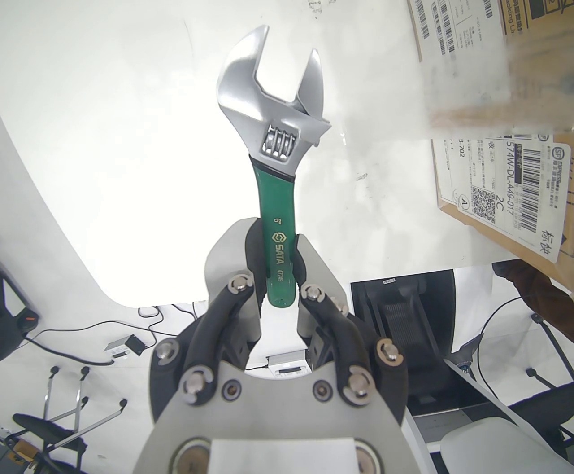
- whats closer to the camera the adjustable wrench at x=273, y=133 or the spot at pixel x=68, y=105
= adjustable wrench at x=273, y=133
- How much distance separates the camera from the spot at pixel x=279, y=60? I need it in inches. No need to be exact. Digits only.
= 8
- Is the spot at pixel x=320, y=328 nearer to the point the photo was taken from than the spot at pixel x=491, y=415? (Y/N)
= Y
